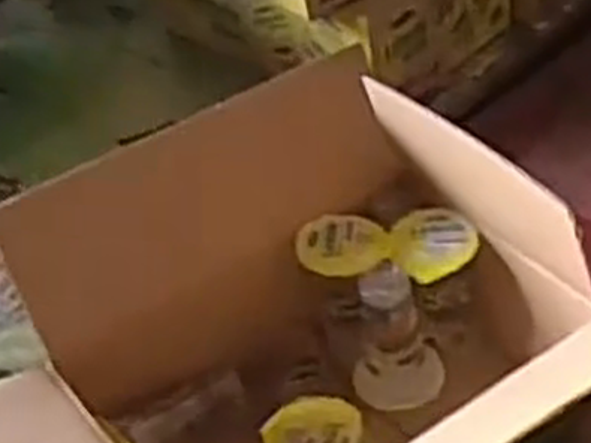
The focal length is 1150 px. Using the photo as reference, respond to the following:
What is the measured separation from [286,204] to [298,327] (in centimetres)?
10.1

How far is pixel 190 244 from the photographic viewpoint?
2.942ft

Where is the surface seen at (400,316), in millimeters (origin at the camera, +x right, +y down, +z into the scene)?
(81, 74, 891)

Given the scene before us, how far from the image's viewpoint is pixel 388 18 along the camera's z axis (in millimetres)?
1105

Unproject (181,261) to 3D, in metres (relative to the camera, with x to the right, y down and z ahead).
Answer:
(-0.087, 0.030, 0.895)

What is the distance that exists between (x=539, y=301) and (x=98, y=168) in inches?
13.51

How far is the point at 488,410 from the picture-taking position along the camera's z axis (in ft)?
2.443

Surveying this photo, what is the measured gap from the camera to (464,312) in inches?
38.19

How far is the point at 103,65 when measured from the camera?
123.6 cm

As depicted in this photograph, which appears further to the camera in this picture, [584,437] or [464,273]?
[464,273]

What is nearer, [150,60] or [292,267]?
[292,267]

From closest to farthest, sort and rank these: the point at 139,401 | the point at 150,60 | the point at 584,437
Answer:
the point at 584,437 < the point at 139,401 < the point at 150,60

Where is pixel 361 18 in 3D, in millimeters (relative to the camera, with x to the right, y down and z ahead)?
(62, -192, 1082)

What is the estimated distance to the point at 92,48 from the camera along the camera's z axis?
4.128 ft

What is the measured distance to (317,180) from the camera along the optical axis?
92.6 centimetres

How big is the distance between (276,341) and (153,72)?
43.7 cm

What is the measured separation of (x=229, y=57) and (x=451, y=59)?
0.256 meters

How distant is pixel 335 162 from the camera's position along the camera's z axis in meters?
0.928

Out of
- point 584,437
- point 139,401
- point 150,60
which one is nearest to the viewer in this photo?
point 584,437

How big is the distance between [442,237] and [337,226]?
0.086m

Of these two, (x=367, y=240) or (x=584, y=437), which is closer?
(x=584, y=437)

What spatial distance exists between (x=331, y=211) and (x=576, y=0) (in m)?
0.511

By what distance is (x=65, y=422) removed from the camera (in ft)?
2.606
